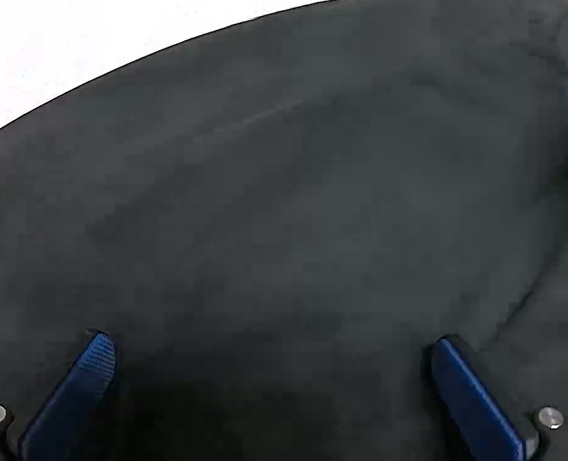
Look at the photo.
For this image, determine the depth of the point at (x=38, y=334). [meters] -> The camera is 0.110 meters from the point at (x=38, y=334).
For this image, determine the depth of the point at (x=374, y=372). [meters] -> The camera is 0.112 meters from the point at (x=374, y=372).
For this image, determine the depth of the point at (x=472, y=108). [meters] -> The camera is 0.166 meters from the point at (x=472, y=108).
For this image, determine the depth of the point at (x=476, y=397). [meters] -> The camera is 0.079 meters from the point at (x=476, y=397).
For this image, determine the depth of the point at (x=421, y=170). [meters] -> The camera is 0.149 meters from the point at (x=421, y=170).
